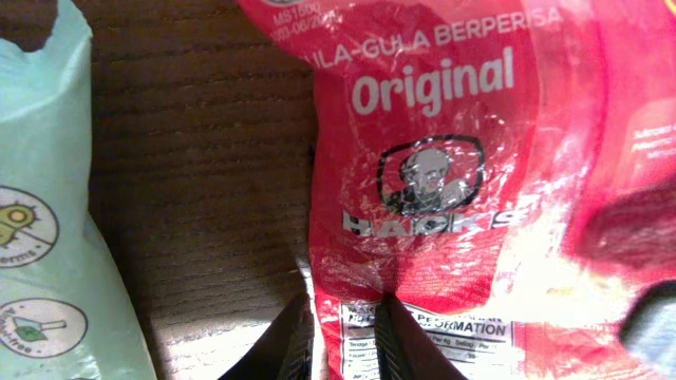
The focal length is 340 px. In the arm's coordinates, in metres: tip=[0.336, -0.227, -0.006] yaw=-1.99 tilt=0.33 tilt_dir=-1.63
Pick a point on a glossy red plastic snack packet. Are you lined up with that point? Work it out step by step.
Glossy red plastic snack packet: pixel (496, 106)
Spot straight below the gripper: (337, 311)
Gap right in the image ≈ 0.025 m
Gap up in the image ≈ 0.057 m
Image right, in the arm's axes = (cos(yaw), sin(yaw)) = (cos(-1.99), sin(-1.99)) = (-0.407, -0.913)
Image up, in the arm's axes = (-sin(yaw), cos(yaw)) = (0.913, -0.407)
Move = gap right × image right + gap up × image up = 0.025 × (-0.407, -0.913) + 0.057 × (0.913, -0.407) = (0.042, -0.046) m
Goal = tip + move = (0.336, -0.227) + (0.042, -0.046) = (0.378, -0.273) m
Distance to move = √(0.042² + (-0.046)²) = 0.062 m
Lined up (within 0.02 m)? 0.062 ≥ 0.02, so no
